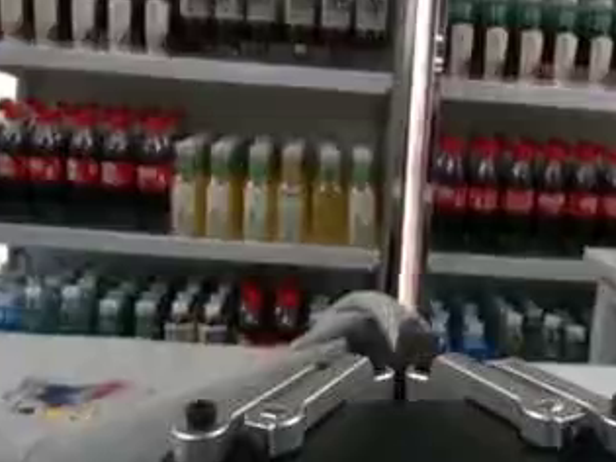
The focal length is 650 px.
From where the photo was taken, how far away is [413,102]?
1.140 meters

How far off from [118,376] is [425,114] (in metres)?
0.790

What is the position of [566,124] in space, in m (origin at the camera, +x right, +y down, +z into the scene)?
(0.658, -0.271, 1.578)

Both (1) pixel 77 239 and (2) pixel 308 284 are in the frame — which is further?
(2) pixel 308 284

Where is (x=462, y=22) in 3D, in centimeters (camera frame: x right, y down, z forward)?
(31.7, -42.6, 128.6)

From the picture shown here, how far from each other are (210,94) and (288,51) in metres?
0.356

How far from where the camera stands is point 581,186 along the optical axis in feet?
4.260

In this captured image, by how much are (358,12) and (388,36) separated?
78 millimetres

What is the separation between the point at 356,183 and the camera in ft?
4.340

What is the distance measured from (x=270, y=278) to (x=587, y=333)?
69.8 cm

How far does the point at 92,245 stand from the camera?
1346 mm

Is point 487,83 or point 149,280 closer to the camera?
point 487,83

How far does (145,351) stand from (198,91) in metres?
1.163

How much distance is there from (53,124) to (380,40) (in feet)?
2.260

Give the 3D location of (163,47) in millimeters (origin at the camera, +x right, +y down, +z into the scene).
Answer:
(-289, -370, 1332)

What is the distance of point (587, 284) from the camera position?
145.7cm

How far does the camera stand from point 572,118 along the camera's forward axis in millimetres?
1574

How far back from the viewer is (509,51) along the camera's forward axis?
130.3cm

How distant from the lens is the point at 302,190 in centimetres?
133.0

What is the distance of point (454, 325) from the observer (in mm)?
1407
